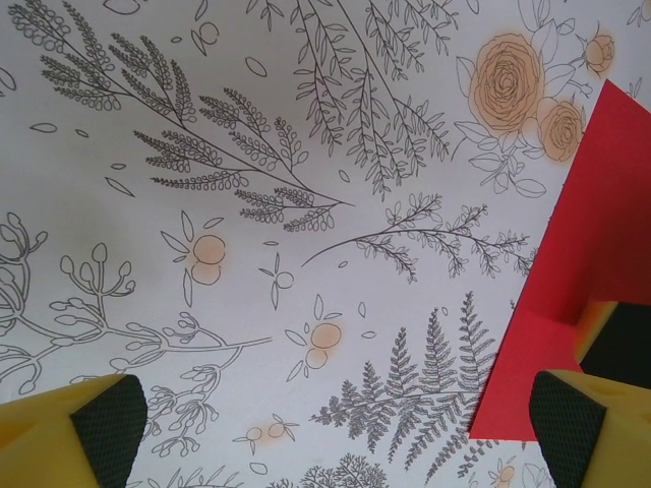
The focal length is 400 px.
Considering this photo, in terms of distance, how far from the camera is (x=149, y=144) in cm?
12.0

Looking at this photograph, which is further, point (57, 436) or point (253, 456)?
point (253, 456)

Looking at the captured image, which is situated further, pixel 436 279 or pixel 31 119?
pixel 436 279

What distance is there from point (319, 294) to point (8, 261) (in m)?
0.099

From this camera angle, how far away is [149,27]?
0.114m

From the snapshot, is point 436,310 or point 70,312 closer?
point 70,312

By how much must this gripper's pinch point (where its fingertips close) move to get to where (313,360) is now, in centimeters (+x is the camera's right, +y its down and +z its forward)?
(-0.8, 1.2, 6.6)

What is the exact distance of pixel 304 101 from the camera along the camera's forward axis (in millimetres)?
135

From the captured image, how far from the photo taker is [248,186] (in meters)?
0.135

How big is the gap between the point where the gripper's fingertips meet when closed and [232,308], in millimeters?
61

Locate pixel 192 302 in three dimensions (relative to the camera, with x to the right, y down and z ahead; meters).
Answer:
(-0.047, 0.020, 0.136)

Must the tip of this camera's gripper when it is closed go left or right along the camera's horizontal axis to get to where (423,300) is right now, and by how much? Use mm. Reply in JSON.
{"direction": "right", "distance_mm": 40}

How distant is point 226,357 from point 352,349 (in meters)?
0.052

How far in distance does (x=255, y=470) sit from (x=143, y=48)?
15.8 cm

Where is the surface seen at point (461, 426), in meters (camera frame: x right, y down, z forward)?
(0.068, 0.093, 0.202)

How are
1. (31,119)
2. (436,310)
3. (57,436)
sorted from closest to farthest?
(57,436)
(31,119)
(436,310)

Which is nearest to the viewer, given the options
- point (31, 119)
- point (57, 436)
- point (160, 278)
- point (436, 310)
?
point (57, 436)

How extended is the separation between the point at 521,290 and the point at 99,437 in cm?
18.6

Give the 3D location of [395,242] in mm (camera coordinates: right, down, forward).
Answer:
(27, -1, 162)

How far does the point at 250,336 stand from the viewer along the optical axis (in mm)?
147

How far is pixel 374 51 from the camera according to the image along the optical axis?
141 millimetres

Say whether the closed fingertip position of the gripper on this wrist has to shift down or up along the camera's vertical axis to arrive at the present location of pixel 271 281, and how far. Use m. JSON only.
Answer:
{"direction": "up", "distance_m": 0.021}

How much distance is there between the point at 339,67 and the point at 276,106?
0.088 ft

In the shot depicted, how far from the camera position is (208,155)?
127 millimetres

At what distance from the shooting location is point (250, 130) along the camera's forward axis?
13.1cm

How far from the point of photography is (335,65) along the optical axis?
137 millimetres

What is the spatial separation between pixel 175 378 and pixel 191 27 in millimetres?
115
